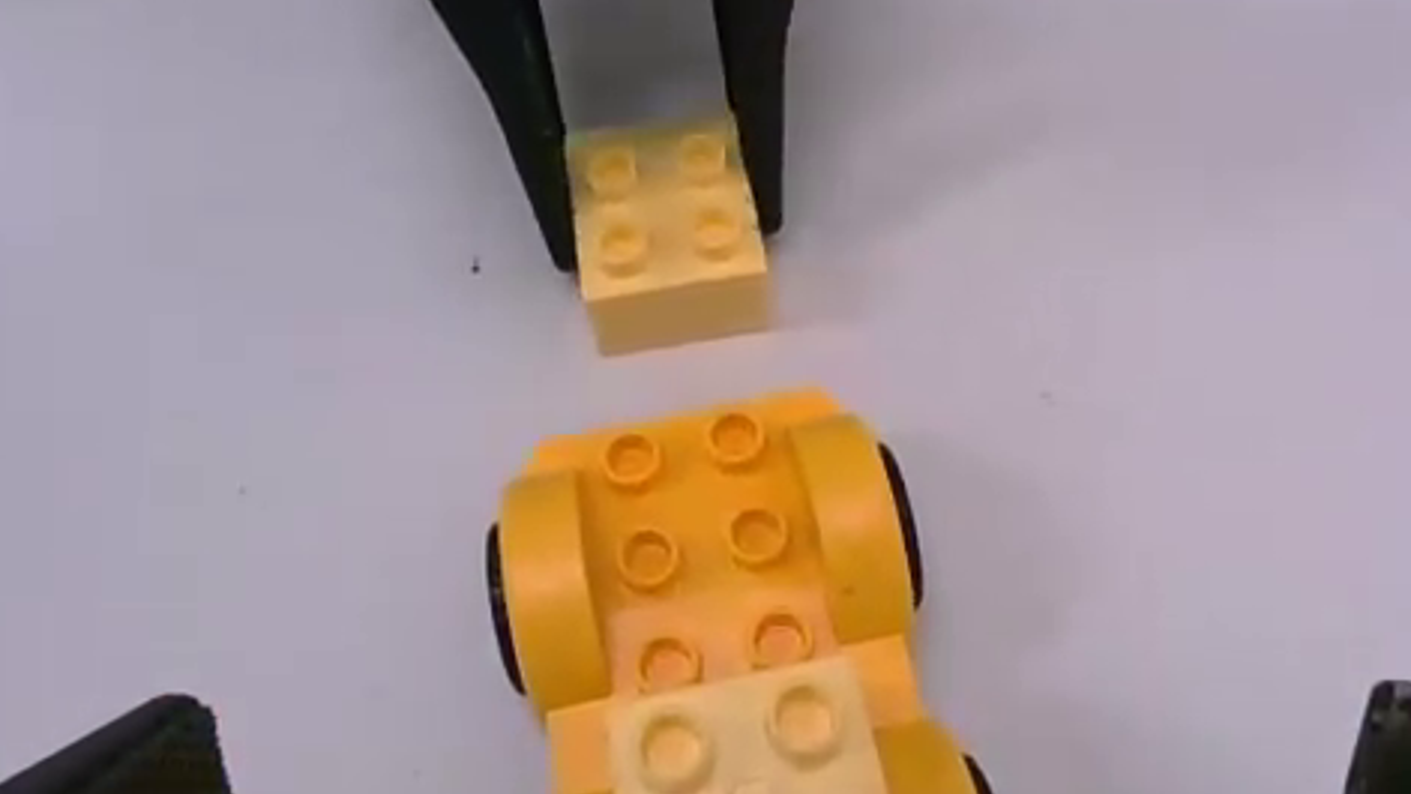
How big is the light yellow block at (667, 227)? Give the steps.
Real span ≈ 3.9 cm
Edges: (655, 128), (682, 342)
Apparent span = √((682 - 655)² + (342 - 128)²) = 216 px
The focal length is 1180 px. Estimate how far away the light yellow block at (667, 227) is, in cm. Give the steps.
Depth = focal length · real span / apparent span = 1180 · 3.9 / 216 = 21.3 cm
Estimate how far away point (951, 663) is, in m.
0.182
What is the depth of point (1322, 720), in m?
0.177
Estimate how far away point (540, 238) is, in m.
0.226
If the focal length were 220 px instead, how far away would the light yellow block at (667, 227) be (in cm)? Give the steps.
Depth = focal length · real span / apparent span = 220 · 3.9 / 216 = 4.0 cm
